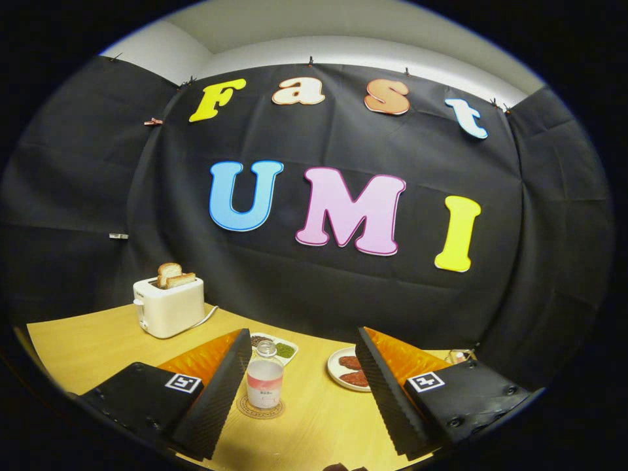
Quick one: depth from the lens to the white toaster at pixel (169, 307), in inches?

17.4

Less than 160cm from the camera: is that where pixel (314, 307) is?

Yes

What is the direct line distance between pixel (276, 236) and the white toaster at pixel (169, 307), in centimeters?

44.9

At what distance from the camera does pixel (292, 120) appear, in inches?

29.8

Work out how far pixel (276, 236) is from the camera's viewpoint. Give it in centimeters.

74.8

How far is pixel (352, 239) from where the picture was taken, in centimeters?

70.3

